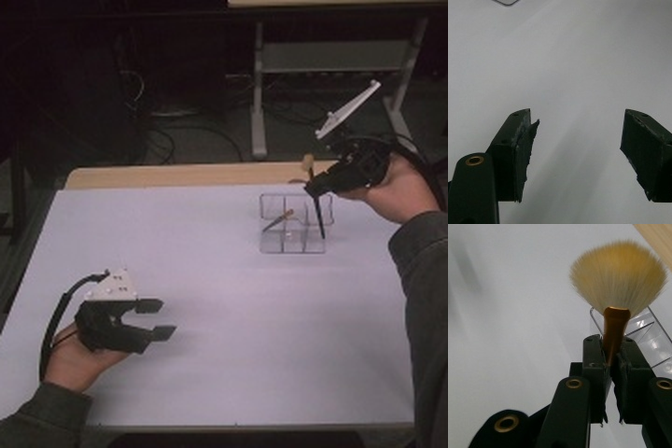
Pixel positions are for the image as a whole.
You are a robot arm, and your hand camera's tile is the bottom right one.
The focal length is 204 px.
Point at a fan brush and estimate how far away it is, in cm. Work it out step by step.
Location: (616, 289)
Endpoints: (596, 309), (664, 280)
Apparent size = sqrt((664 - 596)**2 + (309 - 280)**2) = 74 px
True size ~ 2.9 cm
Depth = focal length * true size / apparent size = 204 * 2.9 / 74 = 8.0 cm
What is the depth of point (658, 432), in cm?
6.3
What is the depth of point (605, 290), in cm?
7.8
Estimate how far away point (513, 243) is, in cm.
38.0
